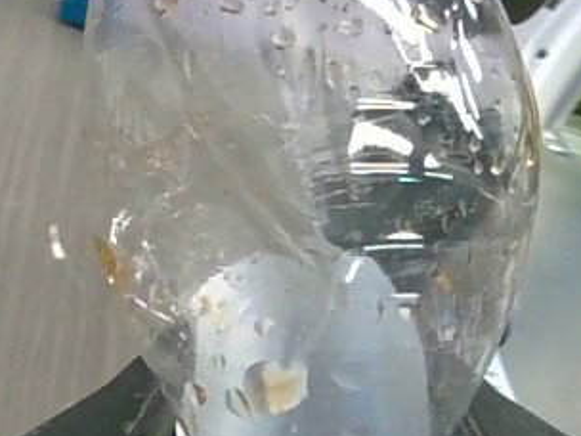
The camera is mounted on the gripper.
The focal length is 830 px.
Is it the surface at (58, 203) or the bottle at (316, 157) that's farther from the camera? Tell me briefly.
Farther: the surface at (58, 203)
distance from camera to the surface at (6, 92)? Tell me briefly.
It's about 56.2 centimetres away.
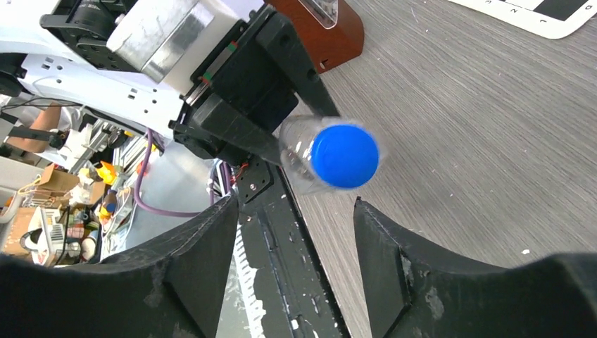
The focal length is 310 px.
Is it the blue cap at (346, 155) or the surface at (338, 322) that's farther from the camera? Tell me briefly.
Farther: the surface at (338, 322)
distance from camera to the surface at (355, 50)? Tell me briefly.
It's about 47.3 centimetres away.
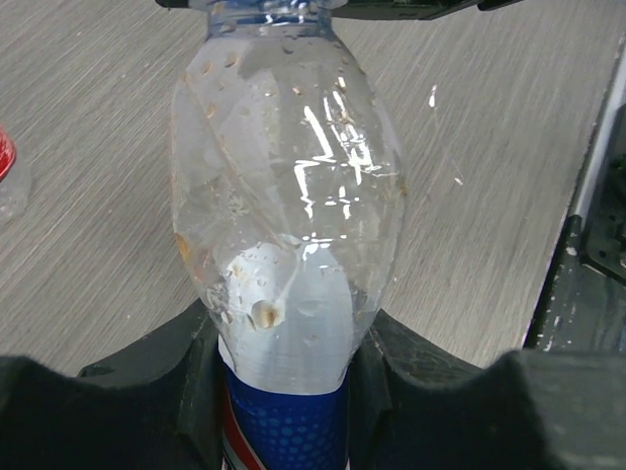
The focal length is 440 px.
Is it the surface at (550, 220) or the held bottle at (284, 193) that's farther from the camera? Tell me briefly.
Farther: the surface at (550, 220)
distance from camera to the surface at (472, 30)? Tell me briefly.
It's about 45.8 centimetres away.
